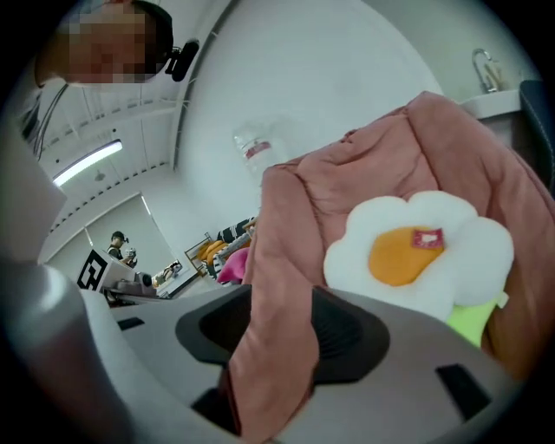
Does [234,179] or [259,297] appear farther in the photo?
[234,179]

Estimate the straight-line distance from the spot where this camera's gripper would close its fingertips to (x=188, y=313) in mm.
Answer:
69

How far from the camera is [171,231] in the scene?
99.77 inches

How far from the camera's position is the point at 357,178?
0.299m

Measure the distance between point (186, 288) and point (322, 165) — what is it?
130.54 inches

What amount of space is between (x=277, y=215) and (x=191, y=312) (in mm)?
306

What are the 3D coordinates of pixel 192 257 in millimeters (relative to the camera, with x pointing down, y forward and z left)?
(797, 2590, 1985)

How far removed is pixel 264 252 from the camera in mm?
310

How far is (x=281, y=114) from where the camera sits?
769 millimetres

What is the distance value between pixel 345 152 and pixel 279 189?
21.5cm

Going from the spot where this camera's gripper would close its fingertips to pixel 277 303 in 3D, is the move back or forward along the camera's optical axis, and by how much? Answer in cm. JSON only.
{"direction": "forward", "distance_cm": 12.7}

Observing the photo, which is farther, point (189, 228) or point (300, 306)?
point (189, 228)

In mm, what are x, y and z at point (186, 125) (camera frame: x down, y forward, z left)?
(-1584, 1559, 1540)

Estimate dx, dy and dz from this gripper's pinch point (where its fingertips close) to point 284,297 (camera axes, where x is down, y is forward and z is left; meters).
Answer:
(0.097, 0.138, -0.015)

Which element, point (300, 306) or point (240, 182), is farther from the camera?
point (240, 182)

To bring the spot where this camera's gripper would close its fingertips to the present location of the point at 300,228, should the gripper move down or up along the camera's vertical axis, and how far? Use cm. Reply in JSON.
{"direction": "up", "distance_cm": 3.8}

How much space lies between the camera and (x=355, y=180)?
0.994ft

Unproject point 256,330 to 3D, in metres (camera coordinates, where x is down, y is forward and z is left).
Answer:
(0.190, 0.190, 0.043)

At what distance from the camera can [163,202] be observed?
248.7 centimetres

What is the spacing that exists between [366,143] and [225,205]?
75.59 inches

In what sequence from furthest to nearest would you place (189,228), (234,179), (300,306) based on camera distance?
(189,228), (234,179), (300,306)

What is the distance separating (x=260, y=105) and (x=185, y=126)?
5.787ft

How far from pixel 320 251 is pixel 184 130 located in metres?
2.742

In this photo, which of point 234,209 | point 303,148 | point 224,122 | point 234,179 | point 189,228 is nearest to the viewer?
point 303,148

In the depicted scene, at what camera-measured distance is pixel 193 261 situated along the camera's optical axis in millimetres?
2585

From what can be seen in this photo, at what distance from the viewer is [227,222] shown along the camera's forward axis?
2126 millimetres

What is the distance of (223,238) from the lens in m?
2.461
